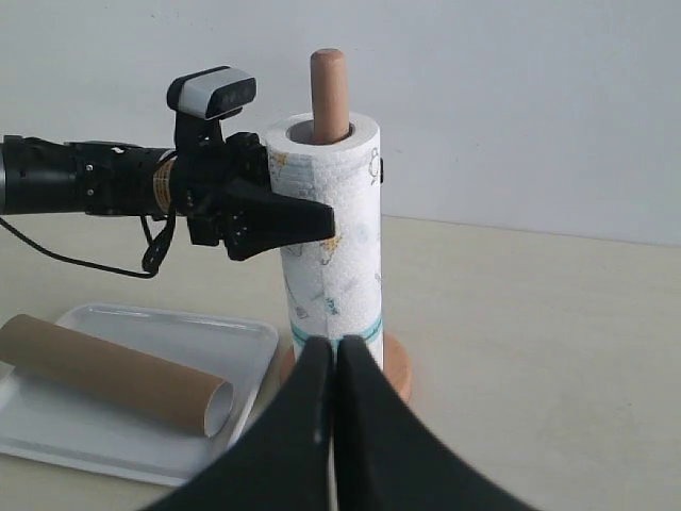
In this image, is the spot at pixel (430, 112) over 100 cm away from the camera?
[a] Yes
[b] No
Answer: [b] No
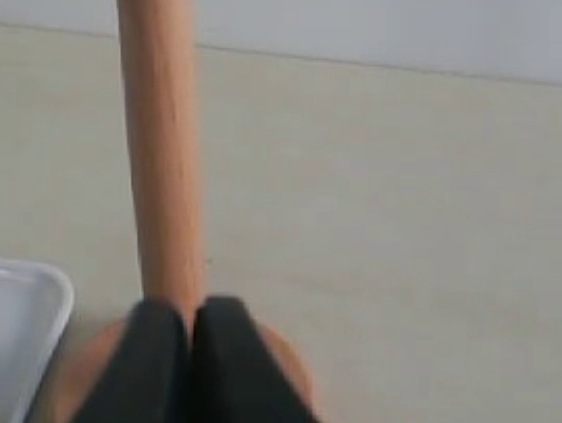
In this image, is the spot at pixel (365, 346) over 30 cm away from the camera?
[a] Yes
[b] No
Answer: [a] Yes
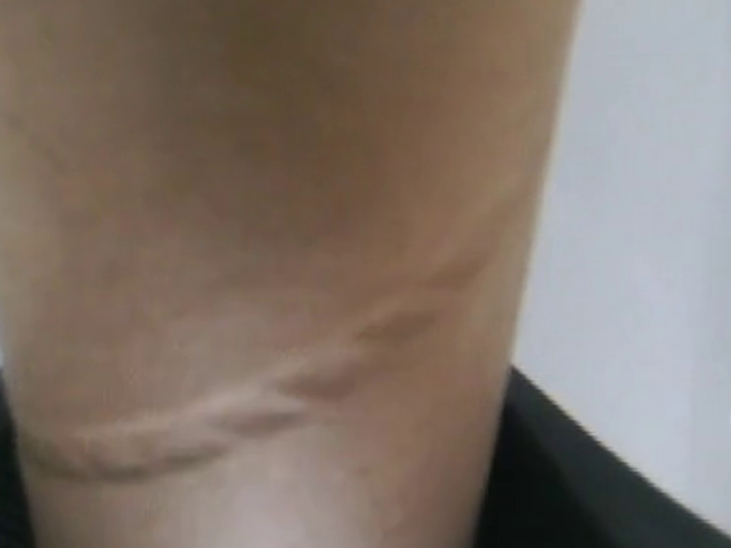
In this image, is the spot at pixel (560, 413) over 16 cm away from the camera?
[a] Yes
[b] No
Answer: [b] No
